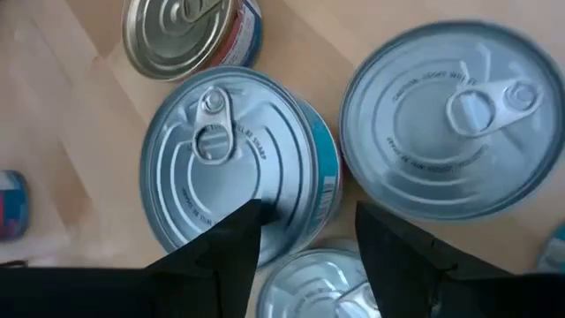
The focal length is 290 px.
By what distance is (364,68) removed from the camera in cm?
13.5

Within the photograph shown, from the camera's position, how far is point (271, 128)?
0.355 feet

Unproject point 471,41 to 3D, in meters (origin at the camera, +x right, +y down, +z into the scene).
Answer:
(0.077, -0.050, 0.117)

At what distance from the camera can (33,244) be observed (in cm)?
28.9

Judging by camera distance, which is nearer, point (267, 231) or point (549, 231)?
point (267, 231)

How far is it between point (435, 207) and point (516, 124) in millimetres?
44

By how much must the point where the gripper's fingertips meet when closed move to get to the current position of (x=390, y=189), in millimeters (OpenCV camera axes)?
(38, -7, 19)

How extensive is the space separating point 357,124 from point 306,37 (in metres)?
0.077

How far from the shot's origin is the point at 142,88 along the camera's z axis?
0.236 meters

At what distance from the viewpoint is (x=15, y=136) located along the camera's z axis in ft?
1.026

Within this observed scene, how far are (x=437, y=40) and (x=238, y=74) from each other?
0.286ft

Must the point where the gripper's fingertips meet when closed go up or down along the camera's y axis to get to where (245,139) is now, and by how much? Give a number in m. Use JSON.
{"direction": "up", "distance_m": 0.028}

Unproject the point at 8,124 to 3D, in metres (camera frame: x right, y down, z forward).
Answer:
(-0.313, -0.042, 0.320)

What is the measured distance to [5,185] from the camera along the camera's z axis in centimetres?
28.1

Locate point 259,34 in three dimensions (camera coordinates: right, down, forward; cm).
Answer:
(-1.7, -8.3, 18.7)

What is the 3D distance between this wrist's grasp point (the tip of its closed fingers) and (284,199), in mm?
13

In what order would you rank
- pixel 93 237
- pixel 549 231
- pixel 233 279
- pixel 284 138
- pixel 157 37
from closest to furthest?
pixel 233 279 → pixel 284 138 → pixel 549 231 → pixel 157 37 → pixel 93 237

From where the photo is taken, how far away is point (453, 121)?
0.119m

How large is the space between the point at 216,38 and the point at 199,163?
0.259 feet

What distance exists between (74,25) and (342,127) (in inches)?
11.80

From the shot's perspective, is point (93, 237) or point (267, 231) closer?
point (267, 231)

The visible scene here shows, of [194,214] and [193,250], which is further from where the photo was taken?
[194,214]

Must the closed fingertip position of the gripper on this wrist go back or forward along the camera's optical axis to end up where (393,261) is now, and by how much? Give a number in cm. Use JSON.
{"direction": "back", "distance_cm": 3.1}

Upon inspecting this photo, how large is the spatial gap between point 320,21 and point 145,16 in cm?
11.2

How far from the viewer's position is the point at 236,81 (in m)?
0.115

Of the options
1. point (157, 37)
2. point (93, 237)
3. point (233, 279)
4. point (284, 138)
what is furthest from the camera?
point (93, 237)

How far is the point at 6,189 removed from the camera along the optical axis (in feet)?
0.919
